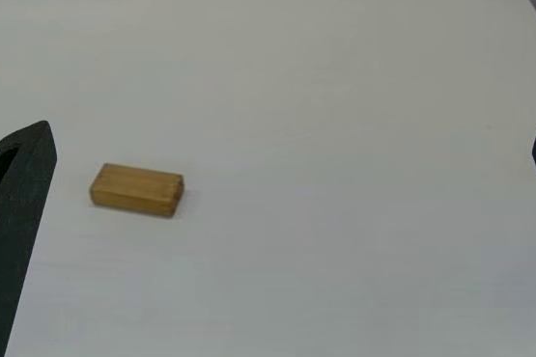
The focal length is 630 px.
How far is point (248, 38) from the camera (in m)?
0.60
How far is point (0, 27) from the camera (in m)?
0.62
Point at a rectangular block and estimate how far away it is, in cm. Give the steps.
Position in the image: (136, 188)
Opposite edges: (92, 183), (181, 197)
Size in pixels = √((181 − 92)² + (197 − 183)²) = 90 px
Physical size ≈ 6.1 cm
Depth = focal length × physical size ÷ size in pixels = 630 × 6.1 ÷ 90 = 42.7 cm
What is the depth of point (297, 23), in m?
0.62
